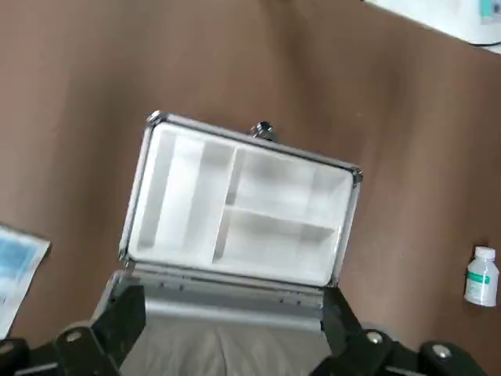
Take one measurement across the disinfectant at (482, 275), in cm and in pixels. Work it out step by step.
Physical size ≈ 10.3 cm
Endpoints: (479, 304), (485, 248)
Size in the image = √((485 - 479)² + (304 - 248)²) = 56 px
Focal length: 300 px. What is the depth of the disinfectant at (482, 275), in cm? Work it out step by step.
Depth = focal length × physical size / size in the image = 300 × 10.3 / 56 = 55.2 cm
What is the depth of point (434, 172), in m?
0.529
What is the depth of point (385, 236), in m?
0.513
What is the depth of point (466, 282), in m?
0.562
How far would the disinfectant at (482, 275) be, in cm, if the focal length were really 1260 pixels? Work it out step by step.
Depth = focal length × physical size / size in the image = 1260 × 10.3 / 56 = 231.8 cm
